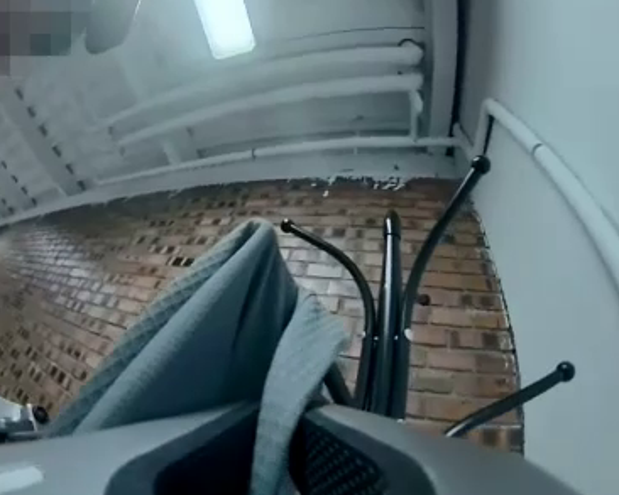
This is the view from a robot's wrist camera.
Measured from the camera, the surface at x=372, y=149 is 1.31 m away.
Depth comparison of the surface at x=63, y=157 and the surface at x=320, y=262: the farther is the surface at x=63, y=157.
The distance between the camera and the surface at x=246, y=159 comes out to 1.26 m.
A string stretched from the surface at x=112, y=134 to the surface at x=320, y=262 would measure 1.72 m.
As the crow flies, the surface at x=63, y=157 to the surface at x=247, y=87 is 2.42 m.
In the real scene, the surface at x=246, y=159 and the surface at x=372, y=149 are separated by 0.65 m, point to point.
